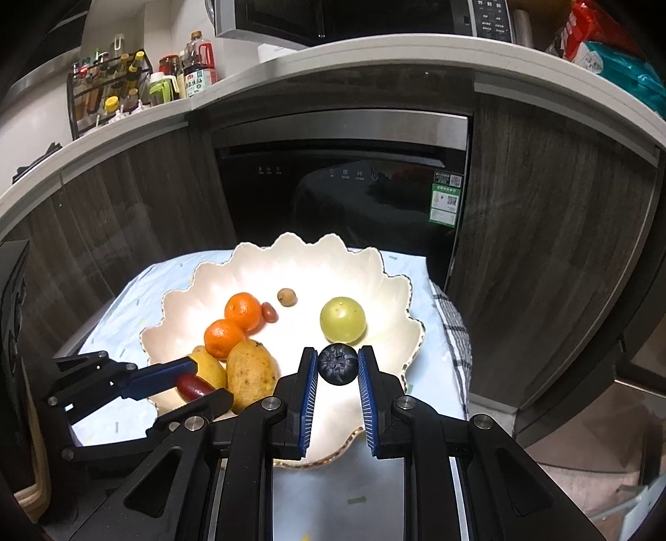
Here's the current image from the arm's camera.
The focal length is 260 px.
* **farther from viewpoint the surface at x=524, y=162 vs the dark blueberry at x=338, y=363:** surface at x=524, y=162
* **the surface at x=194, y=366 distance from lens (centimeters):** 14.8
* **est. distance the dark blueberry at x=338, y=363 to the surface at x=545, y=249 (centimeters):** 37.6
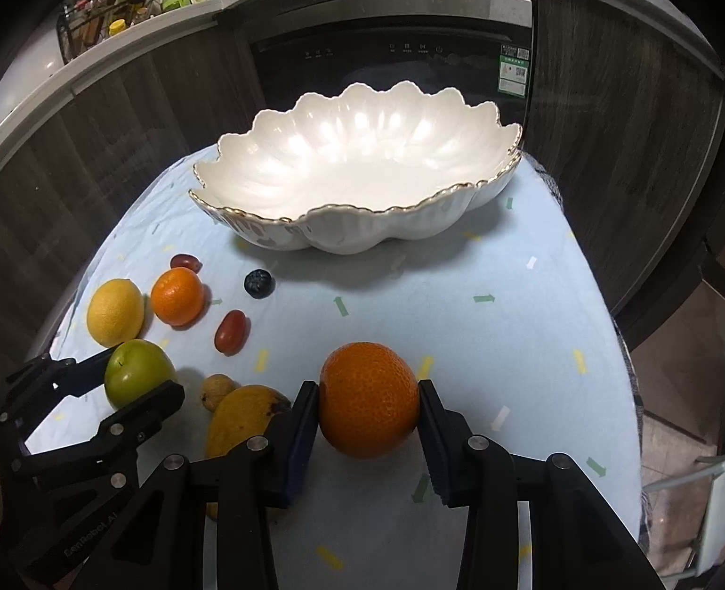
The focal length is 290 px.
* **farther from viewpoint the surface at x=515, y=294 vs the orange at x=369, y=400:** surface at x=515, y=294
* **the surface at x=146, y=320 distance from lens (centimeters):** 20.2
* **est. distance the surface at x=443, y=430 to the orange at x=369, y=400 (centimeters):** 2.7
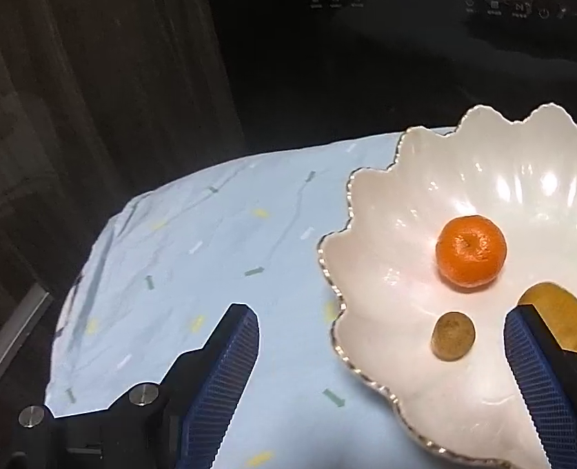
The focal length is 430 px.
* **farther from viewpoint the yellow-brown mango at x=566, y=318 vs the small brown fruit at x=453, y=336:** small brown fruit
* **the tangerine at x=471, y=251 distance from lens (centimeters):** 24.5
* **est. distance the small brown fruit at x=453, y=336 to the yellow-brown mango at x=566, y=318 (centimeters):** 6.5
